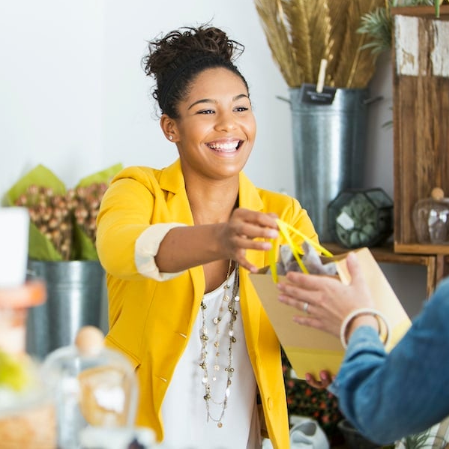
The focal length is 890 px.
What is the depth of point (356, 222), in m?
3.133
